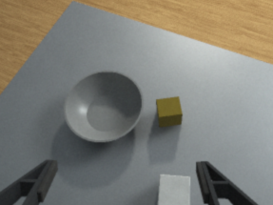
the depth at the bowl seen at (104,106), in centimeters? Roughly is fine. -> The bowl seen at (104,106) sits about 55 centimeters away.
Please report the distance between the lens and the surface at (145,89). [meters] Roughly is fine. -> That's 0.56 meters.
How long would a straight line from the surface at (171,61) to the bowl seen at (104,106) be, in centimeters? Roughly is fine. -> approx 14 centimeters
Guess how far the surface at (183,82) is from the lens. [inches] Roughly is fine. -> 22 inches, roughly.
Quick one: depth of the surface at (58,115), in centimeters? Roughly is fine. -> Maybe 55 centimeters.
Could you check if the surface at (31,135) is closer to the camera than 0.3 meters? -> No
